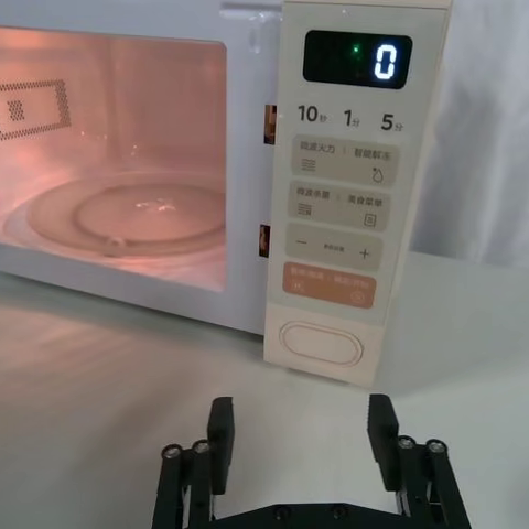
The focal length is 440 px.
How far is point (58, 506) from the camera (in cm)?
23.0
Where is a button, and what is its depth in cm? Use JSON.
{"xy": [316, 345], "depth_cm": 30.1}
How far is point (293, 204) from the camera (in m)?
0.259
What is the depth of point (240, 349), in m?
0.351
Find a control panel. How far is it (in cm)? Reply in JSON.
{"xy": [353, 177], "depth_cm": 24.2}
